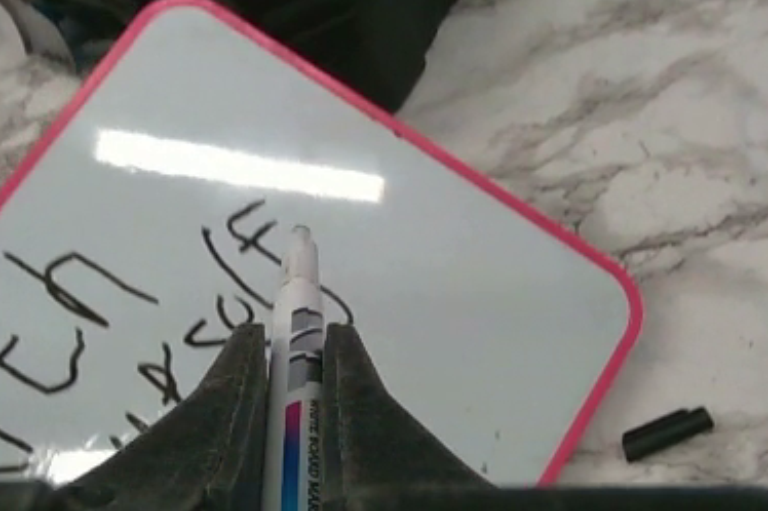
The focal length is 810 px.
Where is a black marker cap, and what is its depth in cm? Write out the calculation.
Location: (680, 425)
Endpoints: (622, 450), (707, 414)
Apparent size = √((707 − 622)² + (450 − 414)²) = 92 px
Real size ≈ 4.1 cm
Depth = focal length × real size ÷ apparent size = 810 × 4.1 ÷ 92 = 36.1 cm
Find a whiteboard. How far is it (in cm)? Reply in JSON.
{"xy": [99, 282], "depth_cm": 36.1}
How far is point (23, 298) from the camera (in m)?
0.36
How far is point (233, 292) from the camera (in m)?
0.36
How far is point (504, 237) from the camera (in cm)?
37.7
